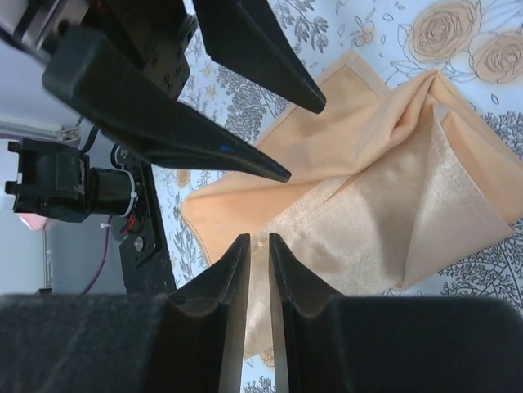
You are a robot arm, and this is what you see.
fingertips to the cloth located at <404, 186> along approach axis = 5 centimeters
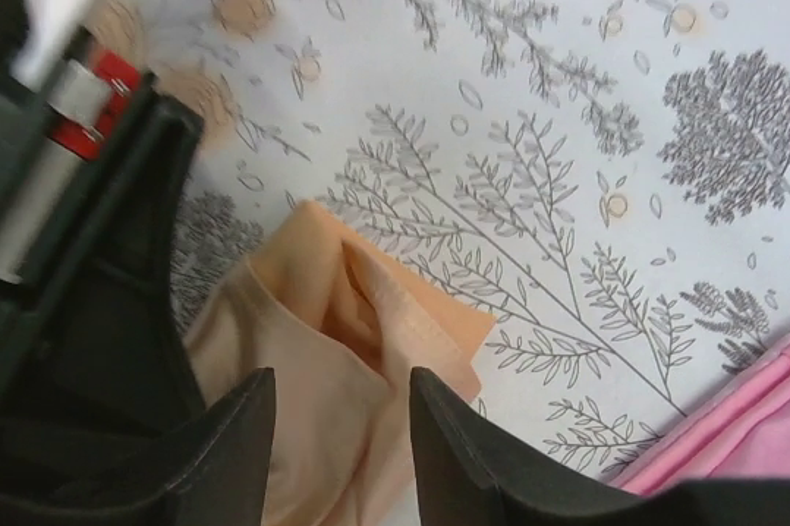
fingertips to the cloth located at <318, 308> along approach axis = 3 centimeters
